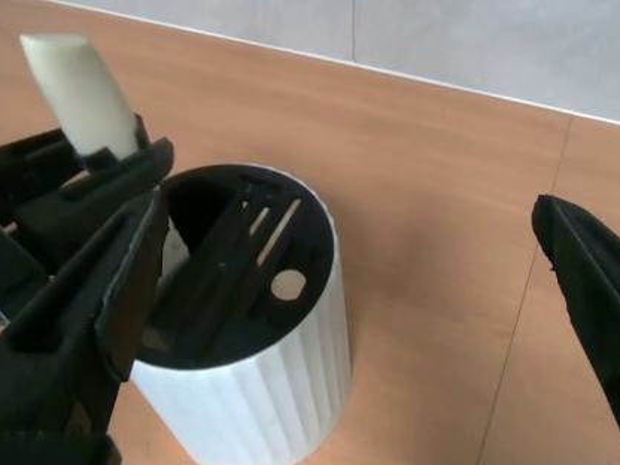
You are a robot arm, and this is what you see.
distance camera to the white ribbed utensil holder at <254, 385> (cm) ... 26.9
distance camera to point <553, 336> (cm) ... 45.8
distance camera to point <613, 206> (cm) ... 55.5
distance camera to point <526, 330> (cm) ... 46.4
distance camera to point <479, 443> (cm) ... 40.2
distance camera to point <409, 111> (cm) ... 69.0
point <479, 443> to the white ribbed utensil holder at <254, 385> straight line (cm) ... 23.3
